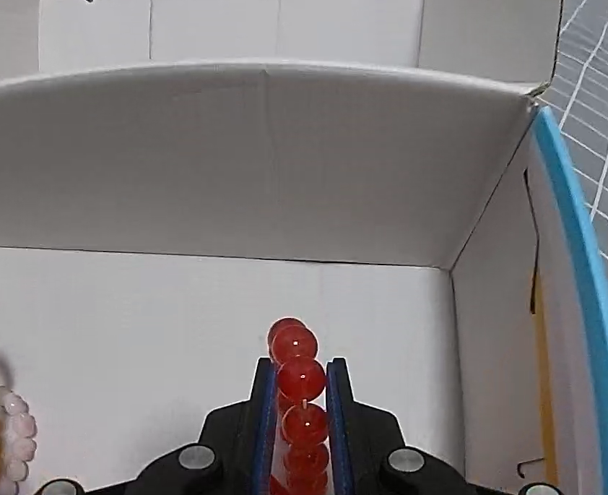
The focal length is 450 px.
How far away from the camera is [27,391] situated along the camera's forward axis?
7.41 inches

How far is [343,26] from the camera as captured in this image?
32.3 cm

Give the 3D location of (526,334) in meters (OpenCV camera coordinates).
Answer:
(0.072, 0.028, 0.130)

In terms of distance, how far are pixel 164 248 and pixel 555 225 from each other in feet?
0.59

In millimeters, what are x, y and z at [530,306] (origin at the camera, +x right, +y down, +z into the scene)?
(72, 18, 128)

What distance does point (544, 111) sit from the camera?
12.4 centimetres

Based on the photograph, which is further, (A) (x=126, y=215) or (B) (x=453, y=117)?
(A) (x=126, y=215)

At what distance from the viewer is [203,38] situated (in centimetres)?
32.9

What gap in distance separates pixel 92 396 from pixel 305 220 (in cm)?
13.2

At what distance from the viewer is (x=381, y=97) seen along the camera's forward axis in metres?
0.14

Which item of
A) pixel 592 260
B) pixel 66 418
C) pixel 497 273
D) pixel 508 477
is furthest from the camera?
pixel 66 418

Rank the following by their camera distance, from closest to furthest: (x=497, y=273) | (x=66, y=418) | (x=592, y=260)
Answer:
1. (x=592, y=260)
2. (x=497, y=273)
3. (x=66, y=418)

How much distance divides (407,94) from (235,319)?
0.13m

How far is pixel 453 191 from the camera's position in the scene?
170 mm

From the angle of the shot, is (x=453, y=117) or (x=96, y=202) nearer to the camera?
(x=453, y=117)

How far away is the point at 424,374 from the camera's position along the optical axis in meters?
0.20

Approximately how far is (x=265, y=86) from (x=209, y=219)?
0.08m

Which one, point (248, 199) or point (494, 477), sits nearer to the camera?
point (494, 477)

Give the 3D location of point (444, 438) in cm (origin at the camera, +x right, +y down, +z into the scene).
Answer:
(6.3, 8.6, 18.1)

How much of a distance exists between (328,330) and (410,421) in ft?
0.19

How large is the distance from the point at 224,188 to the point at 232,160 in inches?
0.72

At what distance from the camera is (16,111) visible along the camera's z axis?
140mm

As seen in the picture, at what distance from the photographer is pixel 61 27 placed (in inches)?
12.72
